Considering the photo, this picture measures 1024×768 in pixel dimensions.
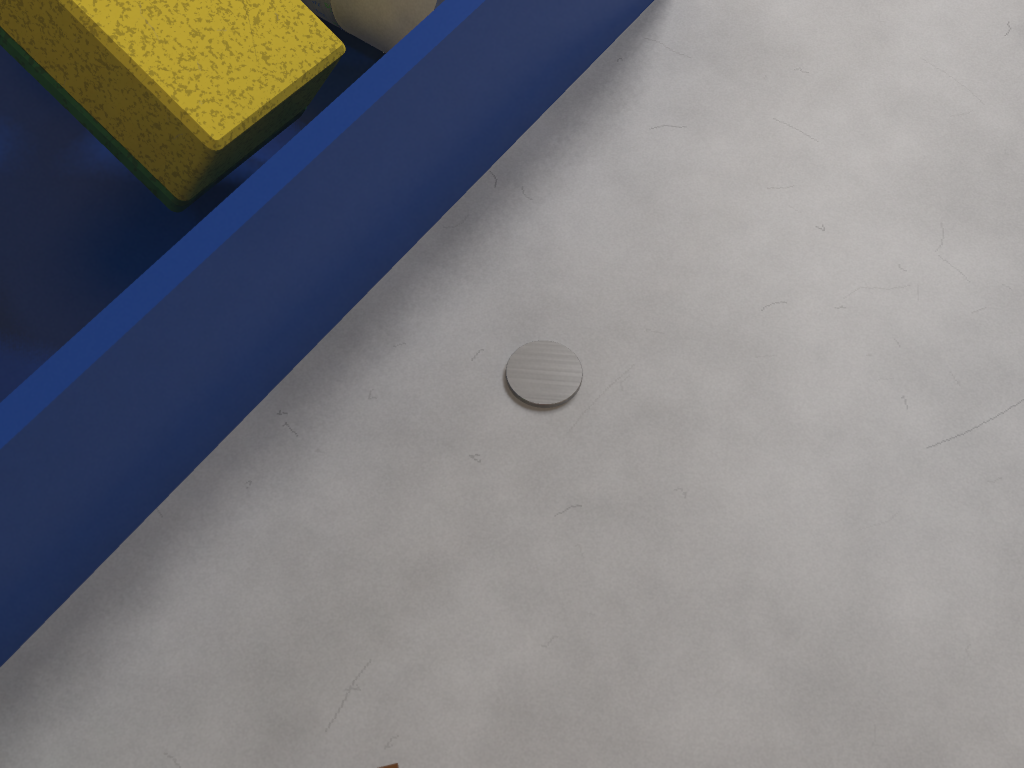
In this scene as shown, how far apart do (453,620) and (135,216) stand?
17.1cm

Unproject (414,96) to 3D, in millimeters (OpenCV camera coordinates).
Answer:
(-27, -81, 386)

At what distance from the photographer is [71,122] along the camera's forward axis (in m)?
0.458

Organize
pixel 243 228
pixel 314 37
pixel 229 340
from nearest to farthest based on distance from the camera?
pixel 243 228 < pixel 229 340 < pixel 314 37

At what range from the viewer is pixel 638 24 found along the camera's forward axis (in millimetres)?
494

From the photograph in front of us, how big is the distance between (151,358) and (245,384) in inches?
2.03

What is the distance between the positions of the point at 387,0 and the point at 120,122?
0.097 m

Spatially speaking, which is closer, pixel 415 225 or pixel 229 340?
pixel 229 340

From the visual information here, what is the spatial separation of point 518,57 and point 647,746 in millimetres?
213

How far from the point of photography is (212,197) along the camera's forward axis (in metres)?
0.442

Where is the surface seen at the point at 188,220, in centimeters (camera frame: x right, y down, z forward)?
(-10.3, -5.2, 43.7)

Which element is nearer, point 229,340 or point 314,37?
point 229,340

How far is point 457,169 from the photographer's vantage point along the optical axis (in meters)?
0.435

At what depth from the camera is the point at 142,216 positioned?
437mm

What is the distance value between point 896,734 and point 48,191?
305mm

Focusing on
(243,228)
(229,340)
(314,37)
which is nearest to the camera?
(243,228)

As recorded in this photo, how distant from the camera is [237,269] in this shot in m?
0.354

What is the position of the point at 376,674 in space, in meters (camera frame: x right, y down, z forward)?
(-0.036, 0.076, 0.361)

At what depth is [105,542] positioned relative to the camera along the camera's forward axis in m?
0.371

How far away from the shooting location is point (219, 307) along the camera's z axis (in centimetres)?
35.7

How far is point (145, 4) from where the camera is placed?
1.247ft

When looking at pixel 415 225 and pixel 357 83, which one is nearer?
pixel 357 83

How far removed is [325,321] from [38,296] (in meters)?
0.089
